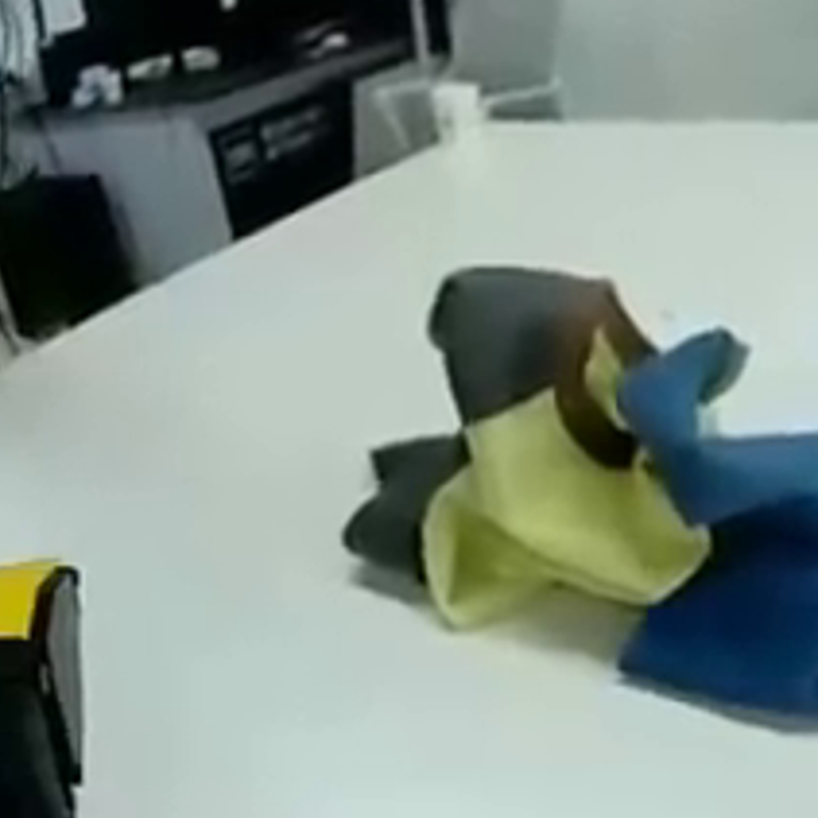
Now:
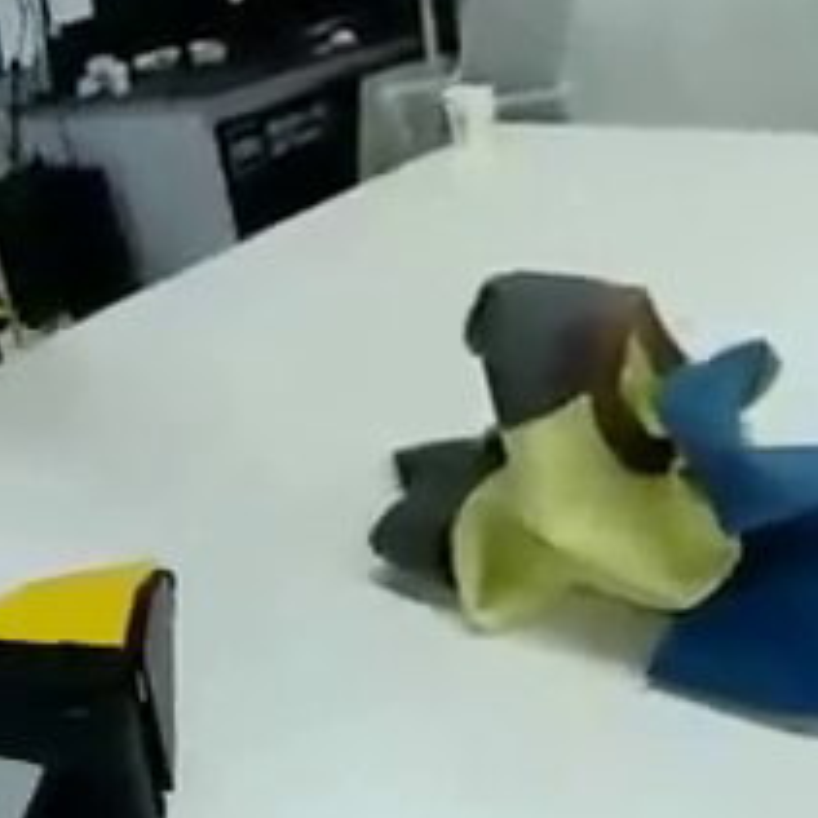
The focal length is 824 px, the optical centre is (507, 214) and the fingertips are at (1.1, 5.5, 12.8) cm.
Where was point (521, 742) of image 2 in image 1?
[490, 737]
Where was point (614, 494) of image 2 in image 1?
[583, 488]
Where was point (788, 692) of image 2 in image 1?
[759, 685]
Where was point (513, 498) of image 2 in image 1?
[477, 494]
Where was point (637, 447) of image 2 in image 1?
[604, 441]
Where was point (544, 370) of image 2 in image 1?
[505, 365]
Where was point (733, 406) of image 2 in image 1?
[692, 398]
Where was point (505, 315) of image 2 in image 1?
[466, 311]
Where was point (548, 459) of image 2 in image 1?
[510, 454]
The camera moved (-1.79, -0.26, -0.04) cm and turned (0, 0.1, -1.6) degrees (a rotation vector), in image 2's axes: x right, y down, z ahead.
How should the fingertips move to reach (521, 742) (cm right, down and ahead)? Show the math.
Match in image 1: (490, 737)
Lens distortion: too large to triangulate
Estimated depth ~ 26.6 cm
Right of the camera ~ 0.5 cm
Down from the camera ~ 20.0 cm
From the fingertips = (right, down, depth) - fingertips = (0.5, 20.0, 26.6) - (1.1, 5.5, 12.8) = (-0.6, 14.5, 13.8) cm
Is that point where the fingertips would close? no
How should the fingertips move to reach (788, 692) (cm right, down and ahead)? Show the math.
Match in image 1: (759, 685)
Lens distortion: too large to triangulate
Estimated depth ~ 25.8 cm
Right of the camera ~ 10.5 cm
Down from the camera ~ 17.9 cm
From the fingertips = (right, down, depth) - fingertips = (10.5, 17.9, 25.8) - (1.1, 5.5, 12.8) = (9.4, 12.4, 13.0) cm
Is that point where the fingertips would close? no
